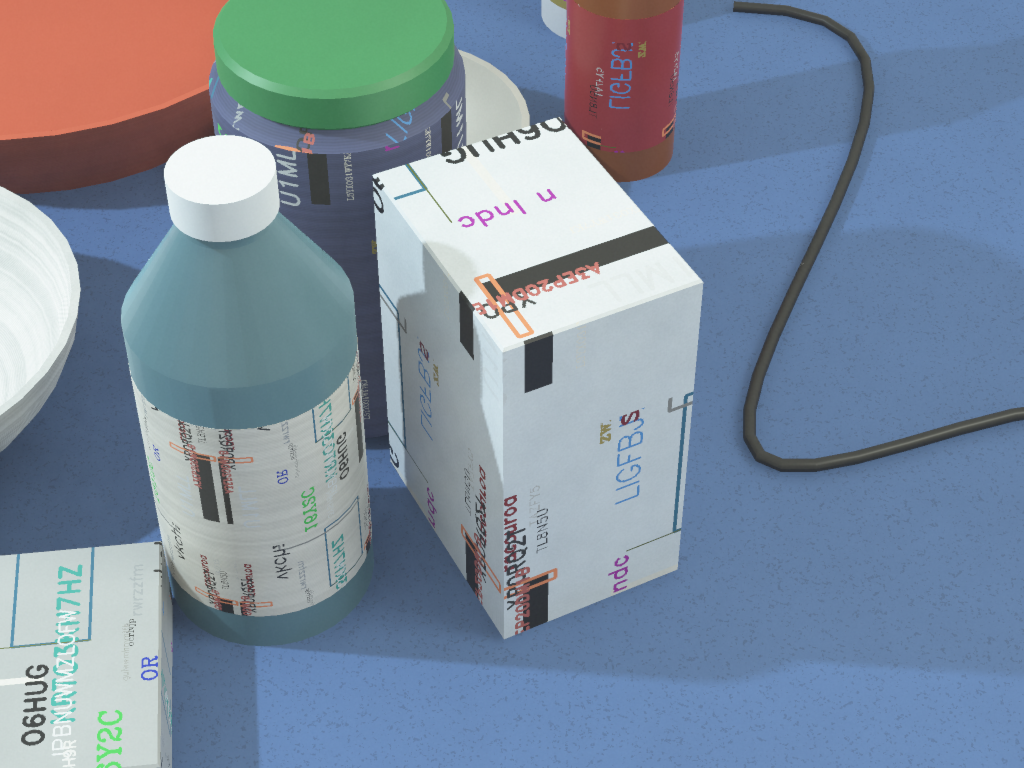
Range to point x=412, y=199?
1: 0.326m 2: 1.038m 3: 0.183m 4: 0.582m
4
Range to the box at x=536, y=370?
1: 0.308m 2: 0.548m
2
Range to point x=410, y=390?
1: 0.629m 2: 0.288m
1
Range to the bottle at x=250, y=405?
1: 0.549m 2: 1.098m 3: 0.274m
1
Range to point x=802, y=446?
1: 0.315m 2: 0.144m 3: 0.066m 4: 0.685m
4
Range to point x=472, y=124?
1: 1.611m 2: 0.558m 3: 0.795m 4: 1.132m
3
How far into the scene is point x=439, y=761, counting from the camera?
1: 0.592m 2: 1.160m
1
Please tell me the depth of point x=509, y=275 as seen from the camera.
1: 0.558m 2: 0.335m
1
